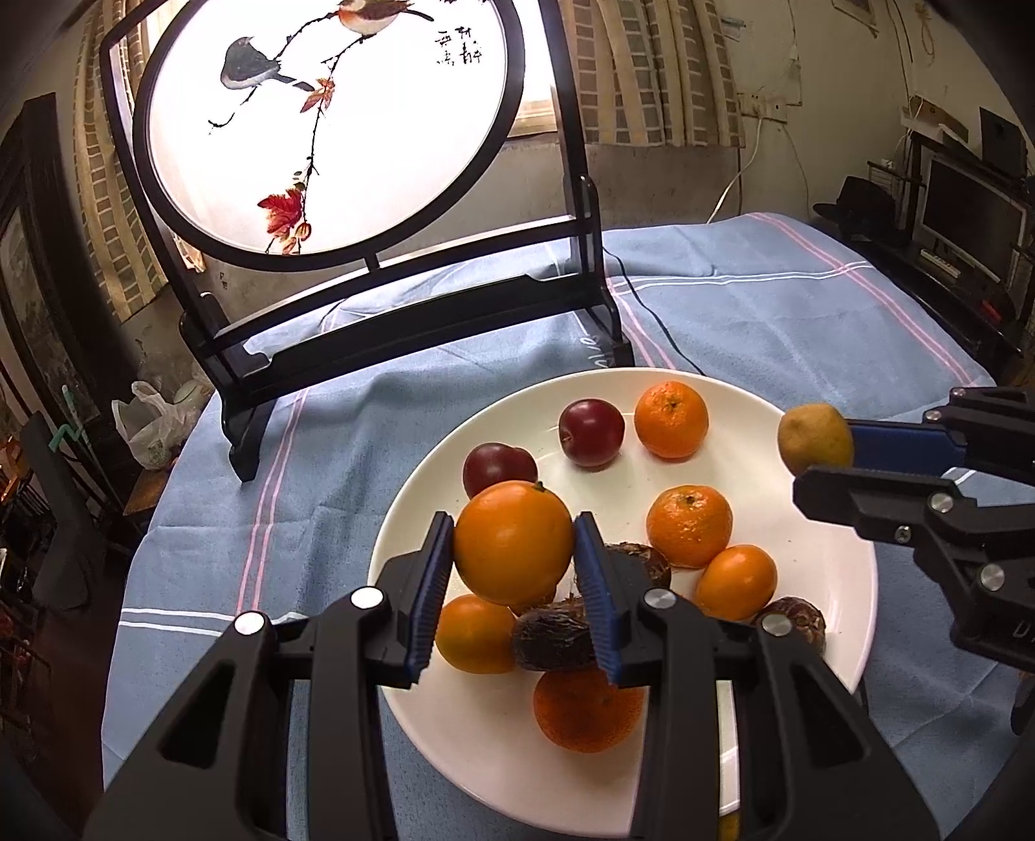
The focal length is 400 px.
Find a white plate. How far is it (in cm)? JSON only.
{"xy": [472, 725], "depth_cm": 13.8}
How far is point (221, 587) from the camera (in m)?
0.21
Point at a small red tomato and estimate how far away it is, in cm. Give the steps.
Pixel: (590, 427)
Edges: (591, 399), (591, 467)
Apparent size = 467 - 399 = 68 px
Real size ~ 3.9 cm
Depth = focal length * real size / apparent size = 400 * 3.9 / 68 = 22.9 cm
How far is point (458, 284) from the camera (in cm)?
44.8
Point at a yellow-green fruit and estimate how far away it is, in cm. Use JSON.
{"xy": [814, 433], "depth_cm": 9.2}
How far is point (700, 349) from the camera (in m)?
0.31
